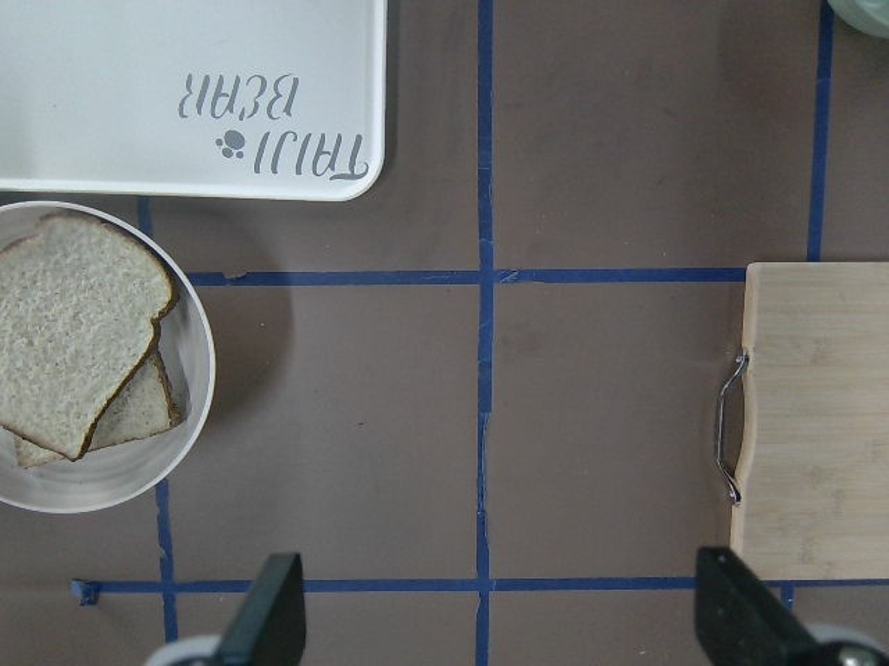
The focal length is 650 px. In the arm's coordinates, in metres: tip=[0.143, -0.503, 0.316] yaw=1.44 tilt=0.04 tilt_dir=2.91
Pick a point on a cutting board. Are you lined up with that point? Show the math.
Cutting board: pixel (821, 415)
Going straight down, the gripper lands at: (463, 380)
Error right in the picture ~ 0.257 m
Error up in the picture ~ -0.031 m
Picture right, in the arm's axes = (cos(yaw), sin(yaw)) = (cos(1.44), sin(1.44)) = (0.130, 0.991)
Picture up, in the arm's axes = (-sin(yaw), cos(yaw)) = (-0.991, 0.130)
Move = error right * picture right + error up * picture up = 0.257 * (0.130, 0.991) + (-0.031) * (-0.991, 0.130) = (0.064, 0.251) m
Goal = tip + move = (0.143, -0.503) + (0.064, 0.251) = (0.207, -0.252) m
Length of the move = sqrt(0.064**2 + 0.251**2) = 0.259 m
Lined up (within 0.02 m)? 0.259 >= 0.02, so no
